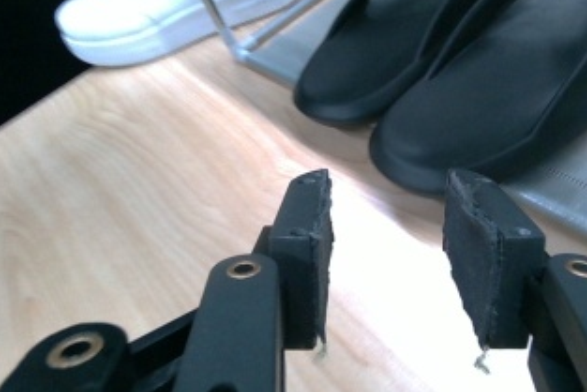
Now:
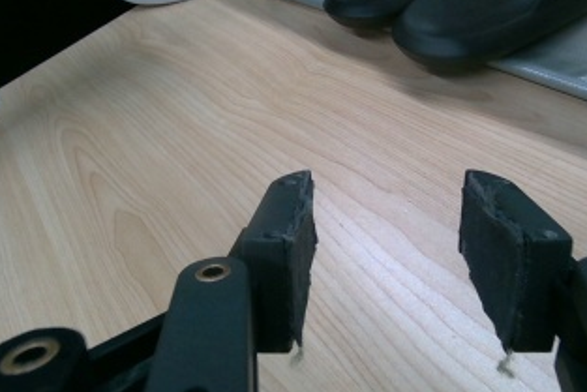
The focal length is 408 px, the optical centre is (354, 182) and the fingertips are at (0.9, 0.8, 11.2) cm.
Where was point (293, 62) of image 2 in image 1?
[260, 158]
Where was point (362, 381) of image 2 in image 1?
out of view
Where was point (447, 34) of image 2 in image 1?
[433, 163]
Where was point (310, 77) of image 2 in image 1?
[278, 181]
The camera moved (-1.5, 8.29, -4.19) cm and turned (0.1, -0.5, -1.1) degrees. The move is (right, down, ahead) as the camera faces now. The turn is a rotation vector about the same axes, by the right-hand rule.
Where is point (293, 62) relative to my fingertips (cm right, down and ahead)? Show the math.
Same point in image 1: (260, 158)
Lens distortion: small
Corrected for the turn = (260, 158) rotated by (-0.1, 0.5, 1.1) degrees = (264, 157)
Shift in y = 157 - 62 = 95 px
Pixels from centre = 157 - 182 = -25 px
Depth = (focal length * move down - pixels from centre * move ahead) / shift = (408 * 8.29 - (-25) * (-4.19)) / 95 = (3382.32 - 104.75) / 95 = 3277.57 / 95 = 34.5 cm
Right of the camera = (x - centre x) * depth / focal length = (293 - 354) * 34.5 / 408 = -5.2 cm
Down from the camera = (y - centre y) * depth / focal length = (62 - 182) * 34.5 / 408 = -10.1 cm
From the fingertips = (right, down, depth) - fingertips = (-5.2, -10.1, 34.5) - (0.9, 0.8, 11.2) = (-6.1, -10.9, 23.3) cm
Would closing now pinch that exact spot? no
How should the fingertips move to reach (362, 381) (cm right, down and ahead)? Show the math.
Same point in image 1: out of view, so can't triangulate
Depth by eye ≈ 17.8 cm
Right of the camera = (x - centre x) * depth / focal length = (362 - 354) * 17.8 / 408 = 0.3 cm
Down from the camera = (y - centre y) * depth / focal length = (381 - 182) * 17.8 / 408 = 8.7 cm
From the fingertips = (right, down, depth) - fingertips = (0.3, 8.7, 17.8) - (0.9, 0.8, 11.2) = (-0.6, 7.9, 6.6) cm
Would closing now pinch that exact spot? no
